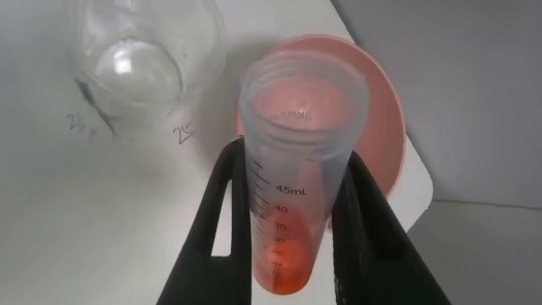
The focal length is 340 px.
Prompt: what is distance of the surface at (512, 71) to the camera
Answer in centimetres. Answer in JSON.
Response: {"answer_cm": 26.6}

Prompt: How much distance lies between the surface at (195, 82) and the surface at (280, 222), point to point, in centimetres? Answer in JSON.
Response: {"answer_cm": 20.4}

Prompt: What depth does the camera see the surface at (280, 222) at, in centimetres? Answer in JSON.
Response: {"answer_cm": 11.4}

